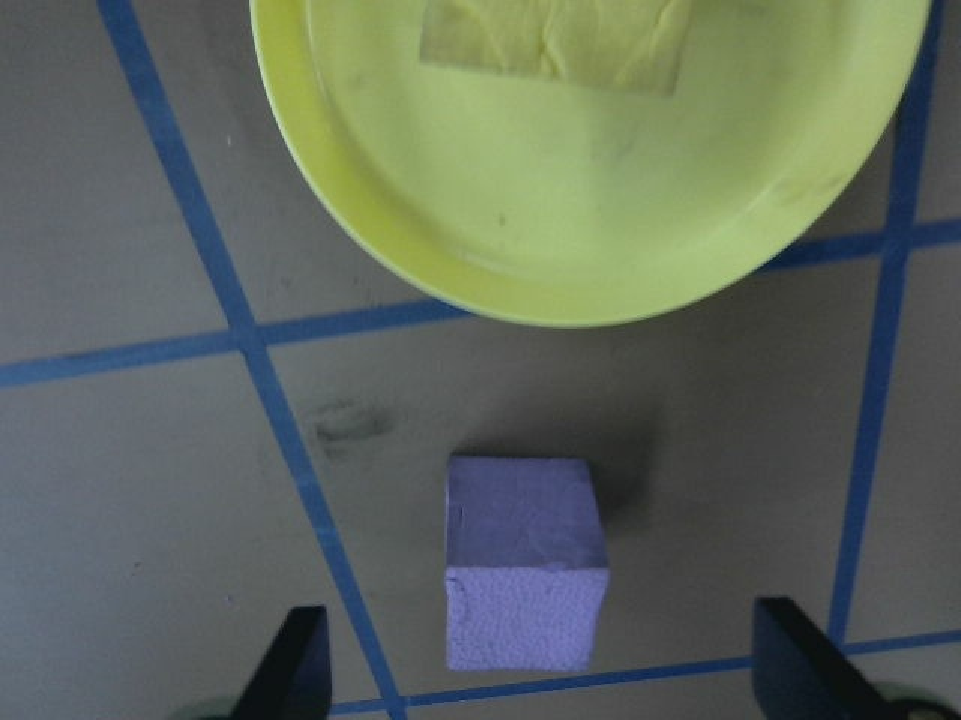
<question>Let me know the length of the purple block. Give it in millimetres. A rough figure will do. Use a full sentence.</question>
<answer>The longest visible dimension of the purple block is 82 millimeters.</answer>
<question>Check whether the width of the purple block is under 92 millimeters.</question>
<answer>yep</answer>
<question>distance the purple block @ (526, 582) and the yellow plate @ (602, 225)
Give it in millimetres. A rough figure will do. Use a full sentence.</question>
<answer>The estimated distance from the yellow plate to the purple block is 126 millimeters.</answer>
